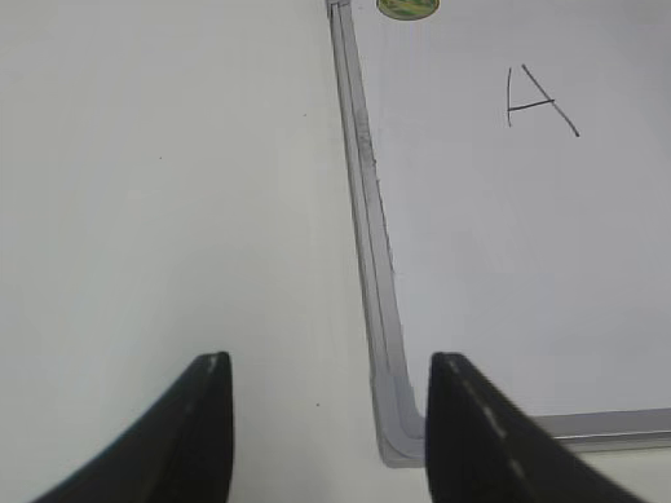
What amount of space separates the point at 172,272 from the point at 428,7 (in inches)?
12.99

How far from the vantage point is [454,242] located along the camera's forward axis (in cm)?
41.1

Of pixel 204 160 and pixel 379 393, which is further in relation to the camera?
pixel 204 160

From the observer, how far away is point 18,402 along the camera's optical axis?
1.170 ft

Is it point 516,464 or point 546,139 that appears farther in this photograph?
point 546,139

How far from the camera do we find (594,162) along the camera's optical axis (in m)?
0.446

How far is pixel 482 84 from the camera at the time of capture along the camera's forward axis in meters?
0.496

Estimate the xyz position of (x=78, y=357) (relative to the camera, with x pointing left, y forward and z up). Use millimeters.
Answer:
(151, 372, -62)

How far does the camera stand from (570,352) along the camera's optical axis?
1.198 ft

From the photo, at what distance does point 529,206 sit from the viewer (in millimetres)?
425

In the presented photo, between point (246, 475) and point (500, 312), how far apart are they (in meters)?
0.171

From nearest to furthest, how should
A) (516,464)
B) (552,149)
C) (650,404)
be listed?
(516,464) < (650,404) < (552,149)

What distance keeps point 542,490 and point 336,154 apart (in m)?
0.399

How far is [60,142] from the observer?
0.477 meters

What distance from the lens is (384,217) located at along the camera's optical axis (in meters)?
0.423

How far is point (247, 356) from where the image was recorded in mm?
371

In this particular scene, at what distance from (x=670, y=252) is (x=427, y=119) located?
0.602ft

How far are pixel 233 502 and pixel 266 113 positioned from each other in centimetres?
28.7

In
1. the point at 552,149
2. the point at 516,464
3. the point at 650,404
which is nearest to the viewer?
the point at 516,464

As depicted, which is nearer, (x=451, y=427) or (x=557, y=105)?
(x=451, y=427)

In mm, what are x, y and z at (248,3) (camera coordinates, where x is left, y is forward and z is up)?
(80, 576, 228)

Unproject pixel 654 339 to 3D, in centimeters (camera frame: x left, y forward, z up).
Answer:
(-17.8, 36.9, -4.9)

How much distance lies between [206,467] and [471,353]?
0.939ft
